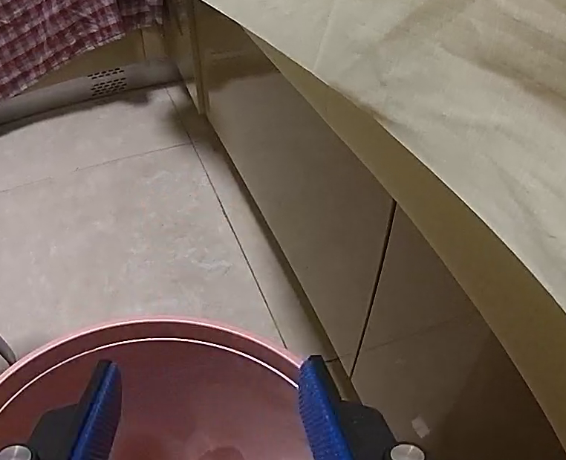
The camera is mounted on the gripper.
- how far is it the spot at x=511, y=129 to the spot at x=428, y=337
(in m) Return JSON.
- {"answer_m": 0.209}
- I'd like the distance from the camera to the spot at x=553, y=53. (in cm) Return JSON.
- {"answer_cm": 8.6}
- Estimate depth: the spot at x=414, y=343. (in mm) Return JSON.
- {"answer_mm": 303}
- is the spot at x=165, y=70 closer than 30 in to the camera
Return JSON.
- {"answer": false}
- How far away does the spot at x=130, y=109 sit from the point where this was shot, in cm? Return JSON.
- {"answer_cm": 111.6}
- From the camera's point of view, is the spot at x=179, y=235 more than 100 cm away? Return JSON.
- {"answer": false}
